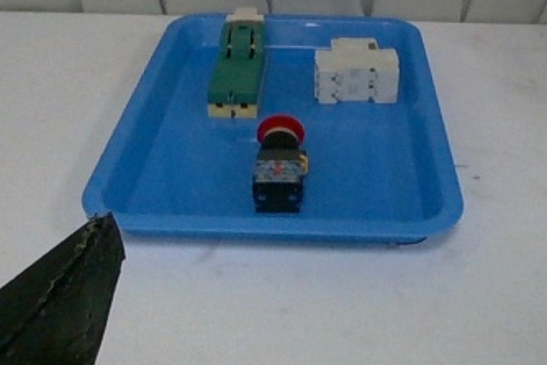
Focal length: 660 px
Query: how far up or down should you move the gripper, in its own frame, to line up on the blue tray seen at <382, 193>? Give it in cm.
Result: Down by 25.5 cm
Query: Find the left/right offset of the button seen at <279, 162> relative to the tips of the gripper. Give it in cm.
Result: Left by 3.5 cm
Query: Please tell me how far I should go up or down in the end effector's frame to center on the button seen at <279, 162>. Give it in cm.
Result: Down by 21.8 cm
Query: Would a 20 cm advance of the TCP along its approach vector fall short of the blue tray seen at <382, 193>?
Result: Yes
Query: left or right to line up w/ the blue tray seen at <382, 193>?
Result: Right
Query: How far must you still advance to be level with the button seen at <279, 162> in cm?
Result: About 30.9 cm
